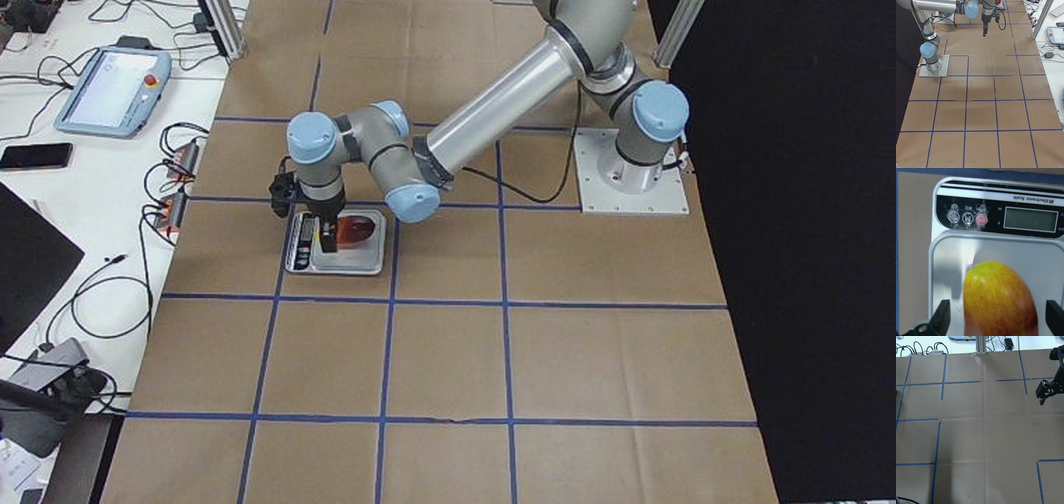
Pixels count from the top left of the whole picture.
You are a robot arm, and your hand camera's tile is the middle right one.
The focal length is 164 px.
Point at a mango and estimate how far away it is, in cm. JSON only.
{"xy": [999, 301], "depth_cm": 11.5}
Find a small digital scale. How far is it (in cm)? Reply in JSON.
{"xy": [1043, 259], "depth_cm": 16.4}
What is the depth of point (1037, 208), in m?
0.163
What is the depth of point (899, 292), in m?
0.213
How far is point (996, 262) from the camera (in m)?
0.138
